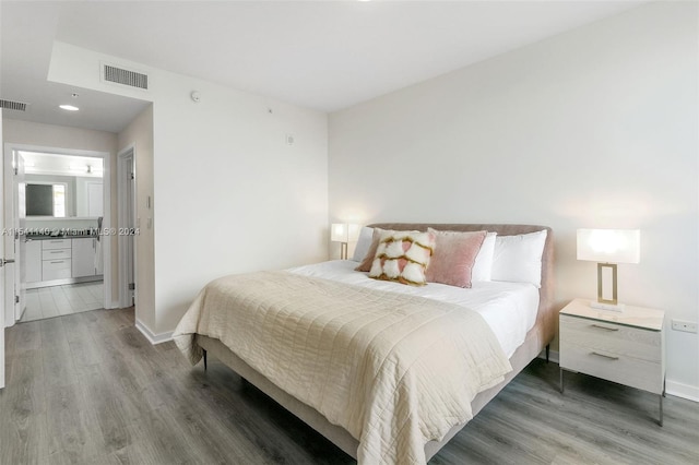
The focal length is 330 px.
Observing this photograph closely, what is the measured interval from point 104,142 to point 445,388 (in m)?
4.99

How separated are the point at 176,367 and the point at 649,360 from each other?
3313 millimetres

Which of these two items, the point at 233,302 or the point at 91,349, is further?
the point at 91,349

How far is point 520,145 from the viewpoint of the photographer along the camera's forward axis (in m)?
2.96

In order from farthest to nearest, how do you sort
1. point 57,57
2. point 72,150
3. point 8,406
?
point 72,150
point 57,57
point 8,406

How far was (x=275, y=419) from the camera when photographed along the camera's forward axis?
203 cm

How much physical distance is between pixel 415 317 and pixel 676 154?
219 centimetres

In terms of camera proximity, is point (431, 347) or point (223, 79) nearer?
point (431, 347)

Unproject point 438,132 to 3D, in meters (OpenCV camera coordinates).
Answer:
(0.94, -1.06, 3.52)

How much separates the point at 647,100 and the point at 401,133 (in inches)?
84.3

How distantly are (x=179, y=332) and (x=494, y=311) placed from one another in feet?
7.15

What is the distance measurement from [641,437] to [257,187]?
3845 mm

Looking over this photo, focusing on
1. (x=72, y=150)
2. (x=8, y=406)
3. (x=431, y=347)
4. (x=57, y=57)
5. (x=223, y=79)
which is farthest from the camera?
(x=72, y=150)

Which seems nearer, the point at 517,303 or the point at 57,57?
the point at 517,303

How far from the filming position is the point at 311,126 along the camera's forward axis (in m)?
4.58

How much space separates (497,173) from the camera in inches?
122

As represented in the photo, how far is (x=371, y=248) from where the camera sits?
3.33 meters

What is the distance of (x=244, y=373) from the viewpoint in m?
2.13

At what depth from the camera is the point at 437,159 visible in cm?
354

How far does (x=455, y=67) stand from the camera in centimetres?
329

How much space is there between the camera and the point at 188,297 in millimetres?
3447

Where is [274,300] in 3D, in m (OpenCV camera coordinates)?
(-0.45, 0.41, 2.01)

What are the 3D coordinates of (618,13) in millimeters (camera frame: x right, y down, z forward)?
(1967, -1600, 2426)
